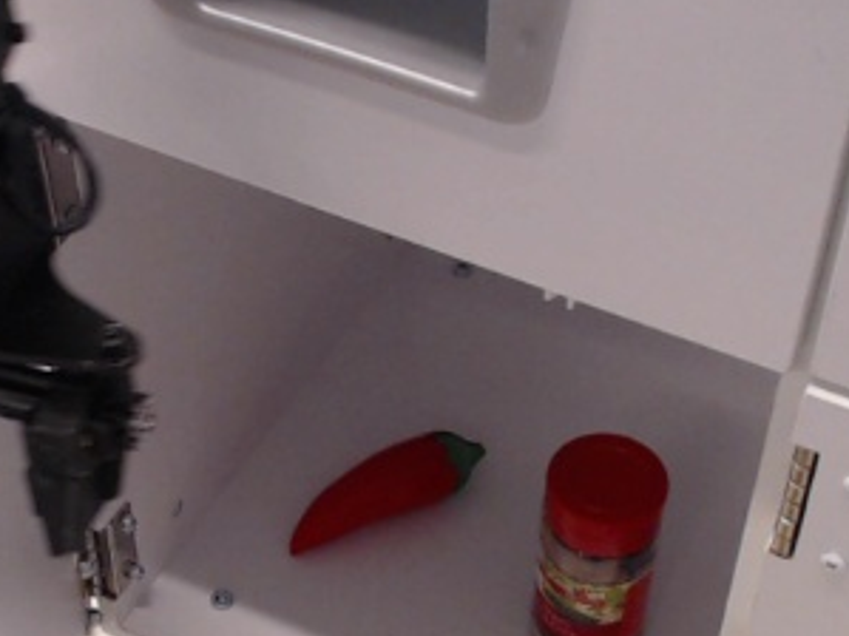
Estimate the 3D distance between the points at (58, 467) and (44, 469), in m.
0.005
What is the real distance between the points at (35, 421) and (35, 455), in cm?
1.0
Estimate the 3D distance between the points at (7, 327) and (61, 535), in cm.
6.0
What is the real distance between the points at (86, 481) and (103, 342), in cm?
3.8
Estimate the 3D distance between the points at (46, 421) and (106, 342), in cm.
2.4
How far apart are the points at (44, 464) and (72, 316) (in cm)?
3.7
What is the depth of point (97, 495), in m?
0.45
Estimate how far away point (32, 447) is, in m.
0.41
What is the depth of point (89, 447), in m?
0.41
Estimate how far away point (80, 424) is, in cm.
40.5
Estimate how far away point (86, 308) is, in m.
0.41
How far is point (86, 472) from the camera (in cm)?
41.4
